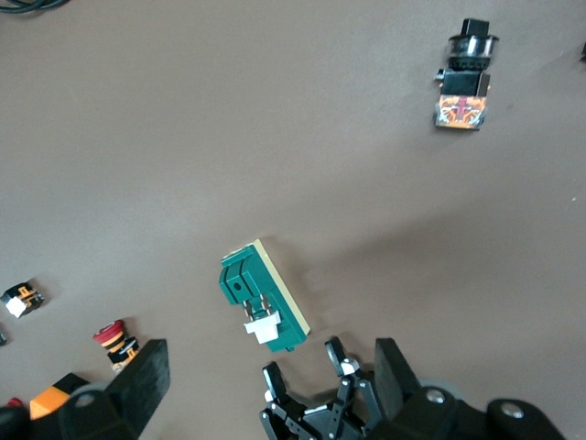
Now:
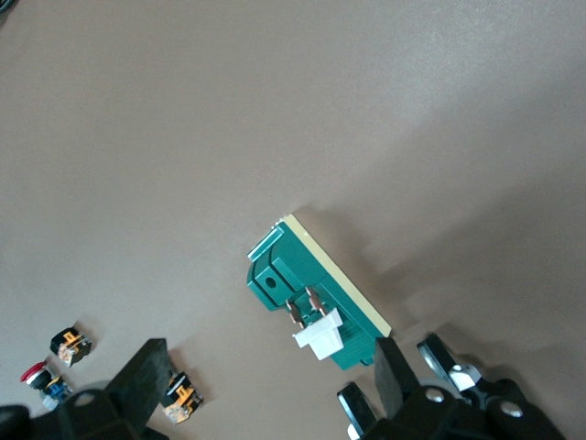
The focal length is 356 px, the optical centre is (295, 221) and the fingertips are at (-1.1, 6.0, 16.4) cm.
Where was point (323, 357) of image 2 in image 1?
[262, 342]
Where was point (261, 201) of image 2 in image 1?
[237, 223]
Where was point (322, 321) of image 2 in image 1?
[267, 318]
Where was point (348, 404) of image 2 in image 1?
[269, 377]
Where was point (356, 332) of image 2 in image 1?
[287, 328]
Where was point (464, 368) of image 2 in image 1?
[350, 361]
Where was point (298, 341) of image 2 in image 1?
[247, 329]
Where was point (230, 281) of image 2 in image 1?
[198, 275]
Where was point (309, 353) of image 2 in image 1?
[252, 338]
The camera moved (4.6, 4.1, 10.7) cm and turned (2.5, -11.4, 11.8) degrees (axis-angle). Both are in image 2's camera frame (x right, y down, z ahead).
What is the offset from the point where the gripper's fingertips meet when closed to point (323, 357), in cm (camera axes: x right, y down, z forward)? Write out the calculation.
Same point in image 1: (262, 342)
Lens distortion: small
With the camera's turn undone = (262, 342) rotated by (-2.5, 11.4, -11.8) degrees = (360, 358)
Parallax in x = 360 − 323 = 37 px
Pixels from centre = 360 − 295 = 65 px
Depth = (focal length × move right − pixels from centre × move ahead) ÷ parallax = (356 × 4.6 − 65 × 10.7) ÷ 37 = (1637.6 − 695.5) ÷ 37 = 942.1 ÷ 37 = 25.5 cm
Right of the camera = (x − centre x) × depth ÷ focal length = (323 − 295) × 25.5 ÷ 356 = 2.0 cm
Down from the camera = (y − centre y) × depth ÷ focal length = (357 − 221) × 25.5 ÷ 356 = 9.7 cm
From the fingertips = (right, down, depth) − fingertips = (2.0, 9.7, 25.5) − (-1.1, 6.0, 16.4) = (3.1, 3.7, 9.1) cm
Between the fingers? no
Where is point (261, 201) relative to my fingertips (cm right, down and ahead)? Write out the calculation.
Same point in image 1: (237, 223)
Lens distortion: small
With the camera's turn undone = (237, 223) rotated by (-2.5, 11.4, -11.8) degrees = (311, 243)
Parallax in x = 311 − 261 = 50 px
Pixels from centre = 311 − 295 = 16 px
Depth = (focal length × move right − pixels from centre × move ahead) ÷ parallax = (356 × 4.6 − 16 × 10.7) ÷ 50 = (1637.6 − 171.2) ÷ 50 = 1466.4 ÷ 50 = 29.3 cm
Right of the camera = (x − centre x) × depth ÷ focal length = (261 − 295) × 29.3 ÷ 356 = -2.8 cm
Down from the camera = (y − centre y) × depth ÷ focal length = (201 − 221) × 29.3 ÷ 356 = -1.6 cm
From the fingertips = (right, down, depth) − fingertips = (-2.8, -1.6, 29.3) − (-1.1, 6.0, 16.4) = (-1.7, -7.6, 12.9) cm
Between the fingers? no
